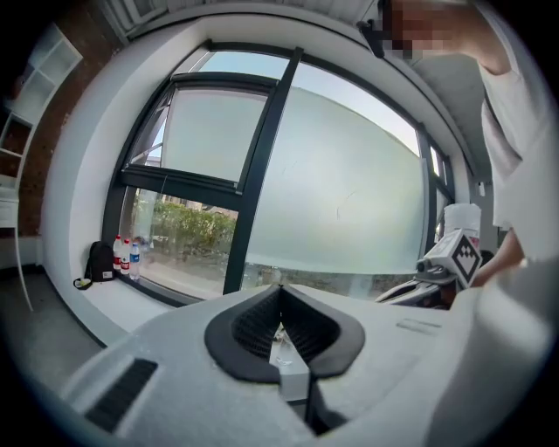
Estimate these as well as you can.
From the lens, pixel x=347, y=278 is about 78.4cm away.
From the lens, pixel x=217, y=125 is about 72.6cm away.
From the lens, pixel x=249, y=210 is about 58.7cm away.
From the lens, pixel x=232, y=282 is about 56.2cm away.
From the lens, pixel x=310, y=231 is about 75.6cm away.
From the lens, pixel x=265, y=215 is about 72.4cm away.
